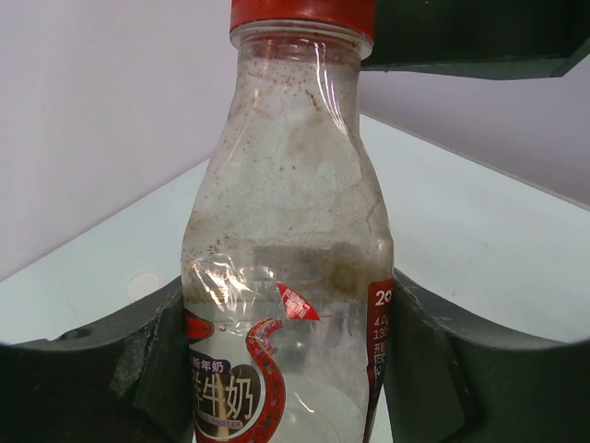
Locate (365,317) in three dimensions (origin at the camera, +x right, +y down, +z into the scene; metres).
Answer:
(0.020, 0.028, 0.108)

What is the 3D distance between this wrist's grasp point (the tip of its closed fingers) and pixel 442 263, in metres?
0.432

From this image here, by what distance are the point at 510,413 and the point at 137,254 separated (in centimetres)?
63.1

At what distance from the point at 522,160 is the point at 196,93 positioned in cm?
62.7

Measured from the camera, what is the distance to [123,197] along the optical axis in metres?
0.689

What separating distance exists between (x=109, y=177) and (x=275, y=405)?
65.9cm

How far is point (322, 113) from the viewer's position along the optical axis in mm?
106

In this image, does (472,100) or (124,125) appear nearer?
(124,125)

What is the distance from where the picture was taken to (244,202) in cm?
10.3

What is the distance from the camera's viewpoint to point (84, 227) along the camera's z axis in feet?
2.182

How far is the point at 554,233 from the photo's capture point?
0.535m

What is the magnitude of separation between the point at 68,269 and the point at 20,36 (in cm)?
35.2

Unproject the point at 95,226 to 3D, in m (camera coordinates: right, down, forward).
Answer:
(-0.379, 0.004, 0.669)

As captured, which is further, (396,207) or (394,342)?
(396,207)

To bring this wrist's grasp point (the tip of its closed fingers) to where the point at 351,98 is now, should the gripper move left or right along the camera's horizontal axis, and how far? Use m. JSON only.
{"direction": "right", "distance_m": 0.018}

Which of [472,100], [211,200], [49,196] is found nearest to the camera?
[211,200]

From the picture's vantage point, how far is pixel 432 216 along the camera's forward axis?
1.920 ft

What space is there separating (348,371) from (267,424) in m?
0.027

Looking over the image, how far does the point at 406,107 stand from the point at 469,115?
0.147 m

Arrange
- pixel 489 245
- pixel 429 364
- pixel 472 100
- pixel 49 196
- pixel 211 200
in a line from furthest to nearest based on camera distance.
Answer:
pixel 472 100 > pixel 49 196 > pixel 489 245 > pixel 211 200 > pixel 429 364

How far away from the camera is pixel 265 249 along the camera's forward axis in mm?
101

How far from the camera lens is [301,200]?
0.339 ft

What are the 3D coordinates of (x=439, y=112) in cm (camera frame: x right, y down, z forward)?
(29.2, -23.2, 74.2)

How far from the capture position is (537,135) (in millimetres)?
622

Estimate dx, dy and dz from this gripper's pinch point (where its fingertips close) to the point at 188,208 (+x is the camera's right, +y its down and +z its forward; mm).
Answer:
(-202, -48, 520)

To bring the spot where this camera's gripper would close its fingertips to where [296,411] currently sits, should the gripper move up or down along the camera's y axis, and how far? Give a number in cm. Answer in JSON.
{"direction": "down", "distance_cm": 3.6}

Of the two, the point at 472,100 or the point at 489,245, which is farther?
the point at 472,100
